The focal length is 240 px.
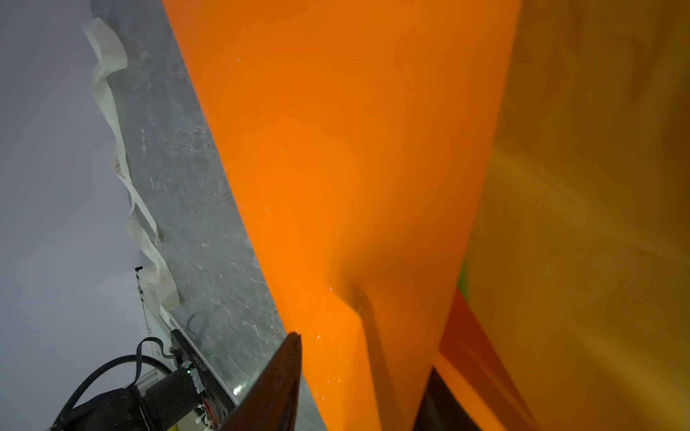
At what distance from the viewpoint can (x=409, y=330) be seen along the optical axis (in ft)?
0.371

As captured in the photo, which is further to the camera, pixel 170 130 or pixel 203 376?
pixel 203 376

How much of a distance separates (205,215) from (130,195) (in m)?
0.342

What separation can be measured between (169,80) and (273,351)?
28.3 cm

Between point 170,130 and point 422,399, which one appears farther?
point 170,130

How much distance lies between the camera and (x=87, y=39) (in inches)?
15.86

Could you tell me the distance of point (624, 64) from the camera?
0.218 feet

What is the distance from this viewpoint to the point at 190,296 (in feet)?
1.175

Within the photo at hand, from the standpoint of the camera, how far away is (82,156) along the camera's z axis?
0.442m

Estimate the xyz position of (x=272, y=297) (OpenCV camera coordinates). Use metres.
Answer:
(-0.062, 0.069, 0.199)

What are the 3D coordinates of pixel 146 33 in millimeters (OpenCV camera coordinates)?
(-225, -181, 269)

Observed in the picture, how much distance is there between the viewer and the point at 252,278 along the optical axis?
230 mm

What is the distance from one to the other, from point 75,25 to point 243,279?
506 mm

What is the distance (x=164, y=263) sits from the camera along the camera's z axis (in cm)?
40.2

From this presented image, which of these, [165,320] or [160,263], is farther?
[165,320]

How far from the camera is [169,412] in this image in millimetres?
332

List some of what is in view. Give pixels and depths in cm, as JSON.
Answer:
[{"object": "cream printed ribbon", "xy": [111, 123], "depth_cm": 41.0}]

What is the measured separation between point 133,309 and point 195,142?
0.566 m
